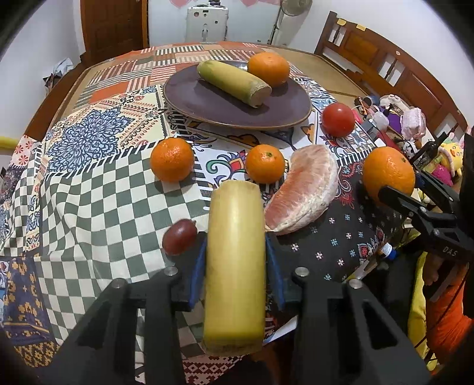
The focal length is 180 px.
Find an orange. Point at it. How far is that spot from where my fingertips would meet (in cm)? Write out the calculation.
Where the fingertips would meet: at (237, 238), depth: about 13.1 cm
Orange: at (264, 160), depth: about 14.1 cm
Forward = object depth - fingertip depth = 14.1 - 13.1 = 1.0 cm
Right of the fingertips: about 2.1 cm
Down from the fingertips: about -5.8 cm
Total distance = sqrt(forward^2 + right^2 + down^2) = sqrt(1.0^2 + 2.1^2 + (-5.8)^2) = 6.2 cm
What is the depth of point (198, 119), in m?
0.160
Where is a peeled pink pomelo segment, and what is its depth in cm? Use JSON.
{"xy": [308, 190], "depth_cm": 12.7}
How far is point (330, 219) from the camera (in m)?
0.149
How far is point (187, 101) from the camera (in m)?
0.193
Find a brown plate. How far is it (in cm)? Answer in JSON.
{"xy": [200, 100], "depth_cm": 20.2}
